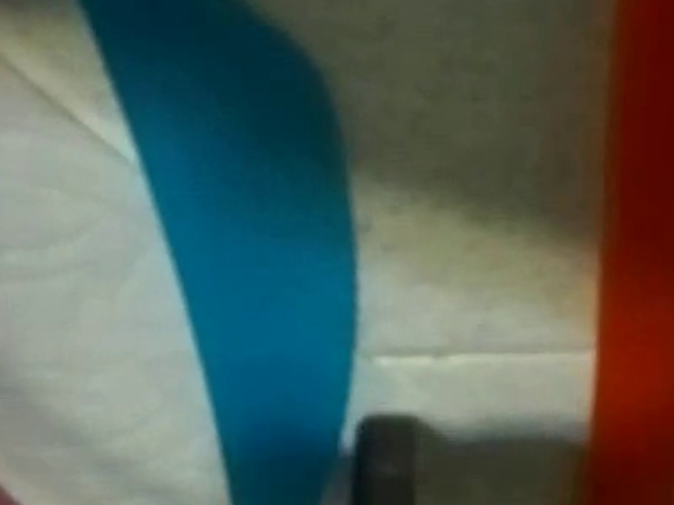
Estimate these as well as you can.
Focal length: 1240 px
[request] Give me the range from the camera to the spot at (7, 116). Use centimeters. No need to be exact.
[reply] 14
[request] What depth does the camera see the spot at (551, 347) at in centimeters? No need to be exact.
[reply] 15
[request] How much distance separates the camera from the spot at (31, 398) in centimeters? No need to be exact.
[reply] 17
